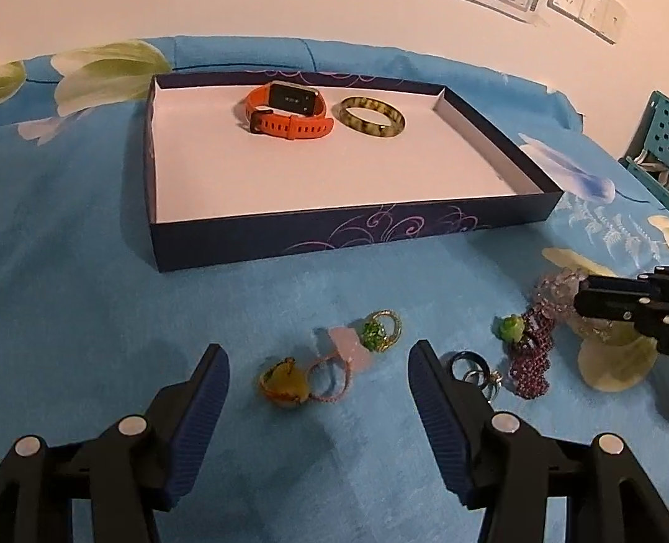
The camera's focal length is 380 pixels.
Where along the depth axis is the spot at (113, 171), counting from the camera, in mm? 212 mm.
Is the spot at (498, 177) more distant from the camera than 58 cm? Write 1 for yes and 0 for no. 0
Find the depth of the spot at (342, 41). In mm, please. 376 mm.
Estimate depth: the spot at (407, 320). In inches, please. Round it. 7 in.
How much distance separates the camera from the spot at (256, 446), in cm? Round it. 13 cm.
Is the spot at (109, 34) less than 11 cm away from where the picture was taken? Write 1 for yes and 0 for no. 0
